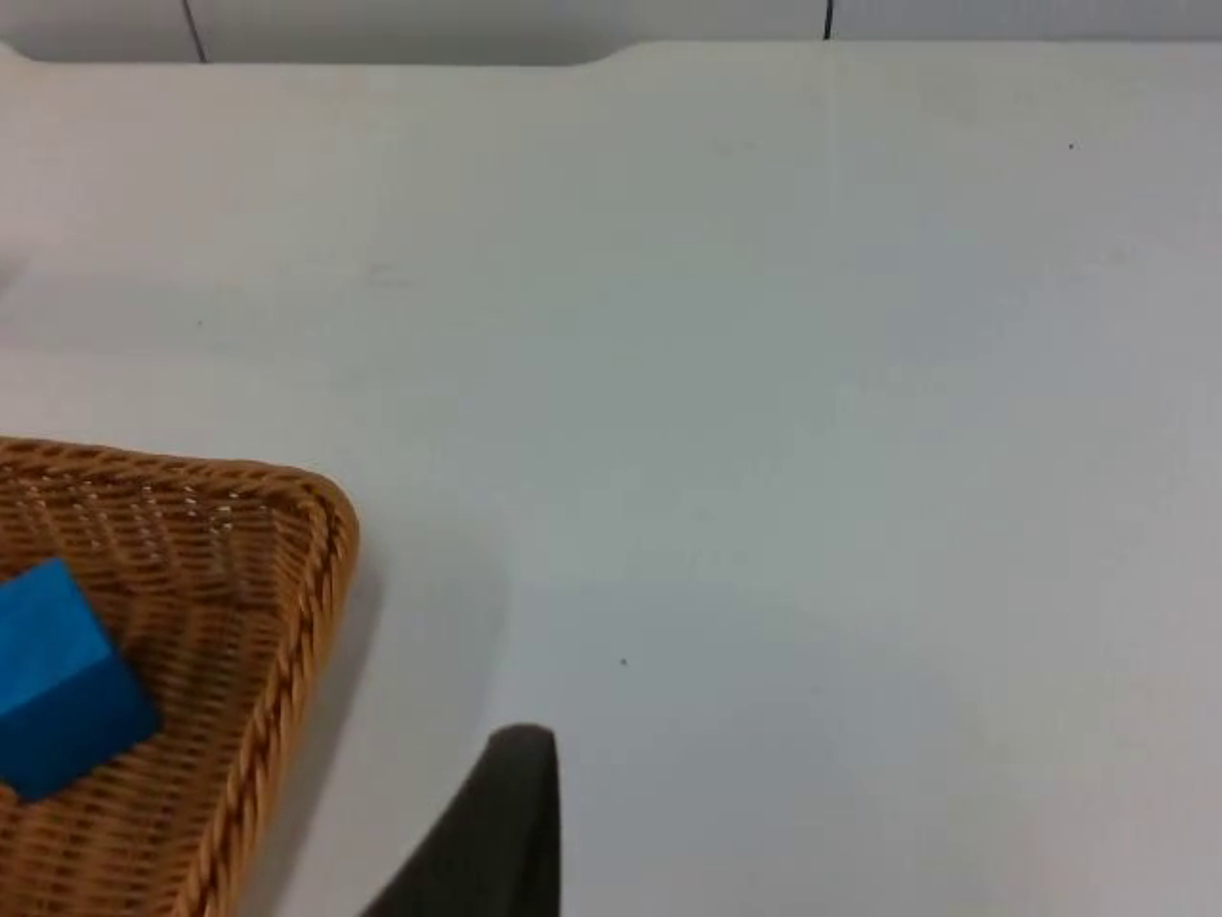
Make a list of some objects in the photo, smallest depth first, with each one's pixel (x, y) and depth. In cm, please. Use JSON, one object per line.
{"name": "blue cube", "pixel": [69, 703], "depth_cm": 37.9}
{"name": "brown wicker basket", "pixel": [222, 585], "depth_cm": 44.9}

